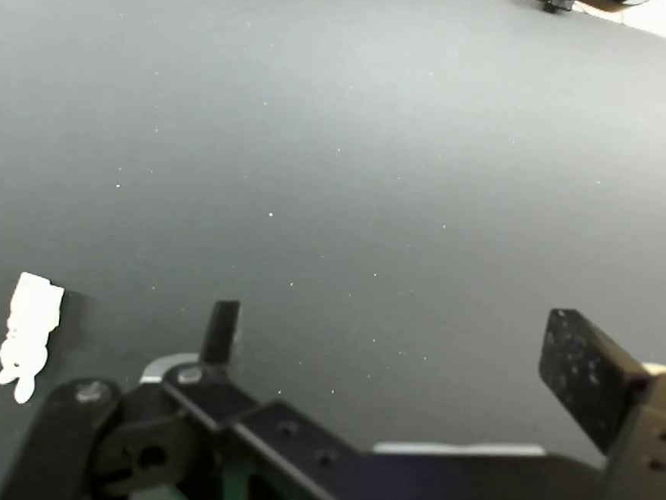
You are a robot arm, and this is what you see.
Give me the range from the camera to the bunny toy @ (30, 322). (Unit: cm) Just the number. 41.8
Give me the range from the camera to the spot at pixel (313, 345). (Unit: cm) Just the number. 47.8
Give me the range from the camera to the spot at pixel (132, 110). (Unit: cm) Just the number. 42.3
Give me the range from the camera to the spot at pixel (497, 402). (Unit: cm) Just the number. 51.9
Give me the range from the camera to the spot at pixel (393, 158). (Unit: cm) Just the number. 46.5
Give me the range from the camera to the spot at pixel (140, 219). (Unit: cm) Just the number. 43.6
